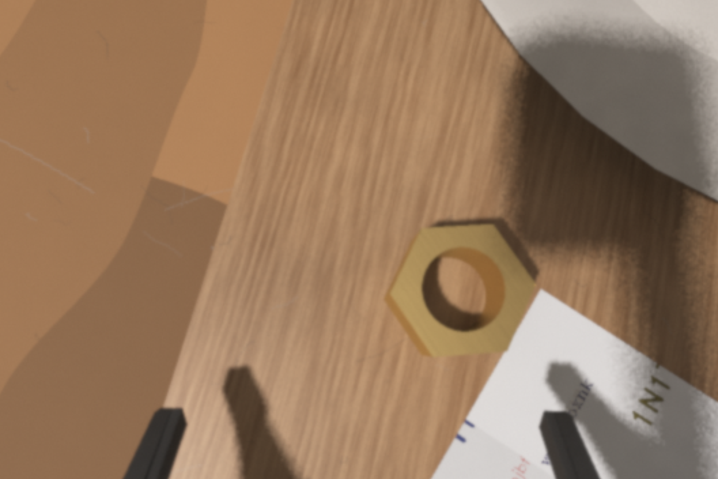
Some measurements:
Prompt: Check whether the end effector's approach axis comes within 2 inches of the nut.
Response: Yes.

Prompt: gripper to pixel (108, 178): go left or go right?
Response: Left.

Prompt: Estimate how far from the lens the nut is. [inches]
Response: 4.4 inches.

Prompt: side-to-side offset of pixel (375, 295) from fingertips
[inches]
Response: Right: 0.1 inches.

